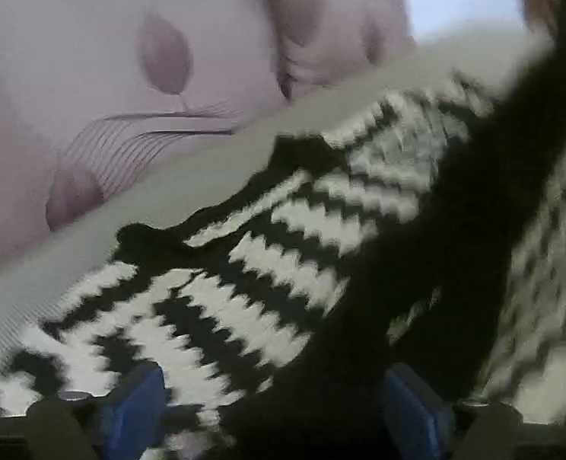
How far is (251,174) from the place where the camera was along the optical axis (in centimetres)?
48.0

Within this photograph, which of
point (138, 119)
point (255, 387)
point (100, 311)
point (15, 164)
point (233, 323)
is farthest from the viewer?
point (138, 119)

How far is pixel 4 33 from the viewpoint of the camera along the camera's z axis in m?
0.392

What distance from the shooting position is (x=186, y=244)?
38.5 centimetres

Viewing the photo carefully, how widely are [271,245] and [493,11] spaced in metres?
0.797

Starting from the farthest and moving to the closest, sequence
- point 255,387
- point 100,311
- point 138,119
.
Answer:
point 138,119, point 100,311, point 255,387

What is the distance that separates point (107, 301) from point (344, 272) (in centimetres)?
14.3

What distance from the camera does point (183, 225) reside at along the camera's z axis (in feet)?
1.347

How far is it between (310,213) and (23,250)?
261 mm

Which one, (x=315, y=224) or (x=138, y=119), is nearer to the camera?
(x=315, y=224)

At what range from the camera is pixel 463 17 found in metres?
0.846

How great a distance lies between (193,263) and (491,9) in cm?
80.4

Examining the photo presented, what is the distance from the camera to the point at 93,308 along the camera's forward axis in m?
0.322

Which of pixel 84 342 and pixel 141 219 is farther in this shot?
pixel 141 219

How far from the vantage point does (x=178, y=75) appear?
538mm

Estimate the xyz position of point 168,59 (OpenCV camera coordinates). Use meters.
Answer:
(-0.111, -0.165, 0.525)

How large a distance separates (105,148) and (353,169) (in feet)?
0.777

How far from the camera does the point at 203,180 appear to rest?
491 mm

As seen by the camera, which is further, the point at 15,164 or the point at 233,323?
the point at 15,164

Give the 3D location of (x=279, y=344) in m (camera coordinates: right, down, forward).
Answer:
(-0.001, 0.051, 0.250)

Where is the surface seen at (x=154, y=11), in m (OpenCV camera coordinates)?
(-0.121, -0.208, 0.500)

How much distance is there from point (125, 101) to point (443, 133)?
0.286 meters

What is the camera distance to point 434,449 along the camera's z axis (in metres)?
0.092
